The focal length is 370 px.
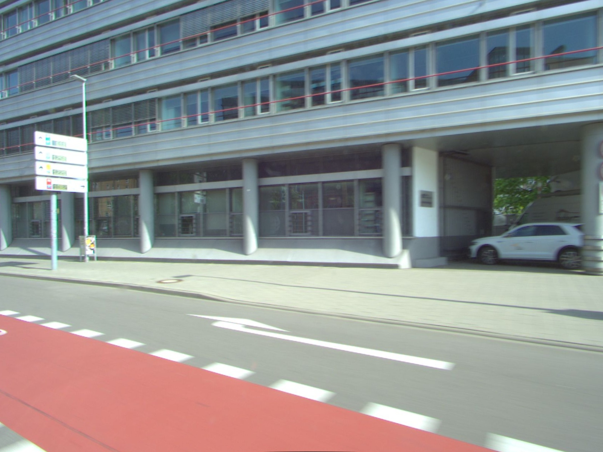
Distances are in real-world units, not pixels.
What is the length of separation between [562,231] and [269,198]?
13048 millimetres

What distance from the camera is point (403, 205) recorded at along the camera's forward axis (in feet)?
44.3

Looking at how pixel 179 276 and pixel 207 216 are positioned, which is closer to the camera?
pixel 179 276

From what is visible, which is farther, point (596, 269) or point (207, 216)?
point (207, 216)

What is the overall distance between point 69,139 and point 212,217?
6.52 m

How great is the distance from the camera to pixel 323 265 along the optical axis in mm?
14026

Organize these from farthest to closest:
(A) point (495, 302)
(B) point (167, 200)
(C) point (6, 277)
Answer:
(B) point (167, 200) > (C) point (6, 277) > (A) point (495, 302)

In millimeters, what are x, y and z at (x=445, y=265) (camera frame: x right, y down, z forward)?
(5486, 1455, 13941)

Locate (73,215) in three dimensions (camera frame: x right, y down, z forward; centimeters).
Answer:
(-1270, -54, 2090)

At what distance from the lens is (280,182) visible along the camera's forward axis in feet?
51.3

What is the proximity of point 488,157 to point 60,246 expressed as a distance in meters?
22.6

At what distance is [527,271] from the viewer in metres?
12.0

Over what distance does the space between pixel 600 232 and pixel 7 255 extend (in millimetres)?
29211

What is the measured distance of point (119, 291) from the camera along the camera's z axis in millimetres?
9996

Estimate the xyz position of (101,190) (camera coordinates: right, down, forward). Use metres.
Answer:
(-10.94, -1.86, 20.50)

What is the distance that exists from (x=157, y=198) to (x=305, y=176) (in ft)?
27.5

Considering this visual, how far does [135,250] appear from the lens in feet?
60.7

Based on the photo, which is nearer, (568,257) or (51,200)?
(568,257)

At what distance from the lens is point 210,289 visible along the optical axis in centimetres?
958

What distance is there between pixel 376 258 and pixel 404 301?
17.3 feet

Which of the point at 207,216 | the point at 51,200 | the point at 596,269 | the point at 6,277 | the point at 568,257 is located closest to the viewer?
the point at 596,269

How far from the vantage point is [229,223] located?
16.9m

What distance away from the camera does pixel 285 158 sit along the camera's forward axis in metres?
15.6
